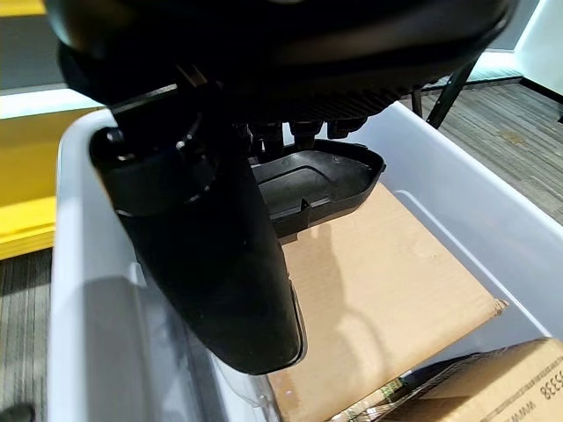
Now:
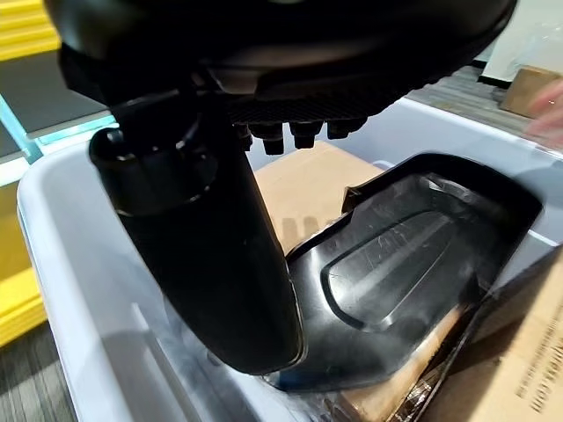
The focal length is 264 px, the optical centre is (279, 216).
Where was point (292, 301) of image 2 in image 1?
on the gripper
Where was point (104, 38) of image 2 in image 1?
on the gripper
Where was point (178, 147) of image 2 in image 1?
on the gripper
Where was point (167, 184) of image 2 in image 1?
on the gripper
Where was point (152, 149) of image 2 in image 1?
on the gripper
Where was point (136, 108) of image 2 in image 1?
on the gripper
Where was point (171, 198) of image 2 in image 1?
on the gripper
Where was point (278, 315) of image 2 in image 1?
on the gripper
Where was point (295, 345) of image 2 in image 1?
on the gripper
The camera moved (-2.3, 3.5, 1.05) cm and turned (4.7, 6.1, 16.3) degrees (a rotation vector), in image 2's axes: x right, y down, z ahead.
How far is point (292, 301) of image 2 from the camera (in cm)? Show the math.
Match in image 1: it moves with the camera, so can't triangulate
Depth by eye ≈ 7.9 cm
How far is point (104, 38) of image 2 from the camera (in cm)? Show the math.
Match in image 1: it moves with the camera, so can't triangulate
Depth by eye ≈ 4.5 cm
